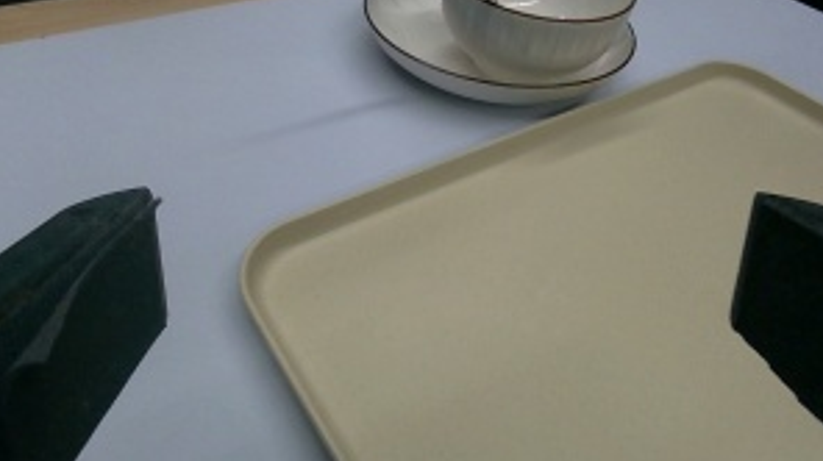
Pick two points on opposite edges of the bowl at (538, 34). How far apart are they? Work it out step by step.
Physical span ≈ 11.2 cm
Edges: (443, 4), (632, 4)
Apparent span = 632 - 443 = 189 px
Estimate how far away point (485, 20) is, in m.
0.330
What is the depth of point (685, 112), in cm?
38.5
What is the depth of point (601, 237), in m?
0.296
